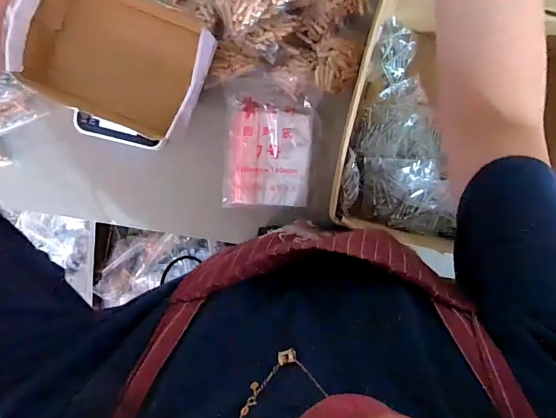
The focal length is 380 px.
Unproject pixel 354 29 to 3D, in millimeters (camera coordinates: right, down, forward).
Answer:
(109, -258, 540)

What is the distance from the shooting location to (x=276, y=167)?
586 mm

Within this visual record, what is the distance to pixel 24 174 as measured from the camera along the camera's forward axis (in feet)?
2.03

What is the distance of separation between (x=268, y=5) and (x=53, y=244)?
0.71 metres

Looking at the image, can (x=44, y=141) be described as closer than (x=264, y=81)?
No

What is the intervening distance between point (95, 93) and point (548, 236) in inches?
24.67

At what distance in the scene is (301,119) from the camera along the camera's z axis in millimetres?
568

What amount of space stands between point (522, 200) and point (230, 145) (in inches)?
16.35

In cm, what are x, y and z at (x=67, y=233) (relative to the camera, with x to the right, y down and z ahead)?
(-49.3, 5.7, 88.0)

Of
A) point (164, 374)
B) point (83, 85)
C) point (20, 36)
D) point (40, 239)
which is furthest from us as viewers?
point (40, 239)

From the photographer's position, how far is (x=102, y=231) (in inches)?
36.33

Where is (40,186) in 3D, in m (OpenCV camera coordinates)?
(-0.397, -0.038, 0.626)

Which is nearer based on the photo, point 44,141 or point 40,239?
point 44,141

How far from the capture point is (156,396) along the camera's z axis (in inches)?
8.60

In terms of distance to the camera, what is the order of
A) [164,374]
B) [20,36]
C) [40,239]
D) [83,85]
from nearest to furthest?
[164,374], [20,36], [83,85], [40,239]

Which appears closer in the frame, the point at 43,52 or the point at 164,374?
the point at 164,374

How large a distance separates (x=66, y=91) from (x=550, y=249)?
25.68 inches

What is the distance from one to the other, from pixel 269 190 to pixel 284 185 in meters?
0.03

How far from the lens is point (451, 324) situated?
236 millimetres

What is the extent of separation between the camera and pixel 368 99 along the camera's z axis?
1.841ft

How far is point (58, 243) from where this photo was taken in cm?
86.6

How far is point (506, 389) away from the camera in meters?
0.20

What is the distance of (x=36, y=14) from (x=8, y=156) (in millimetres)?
236
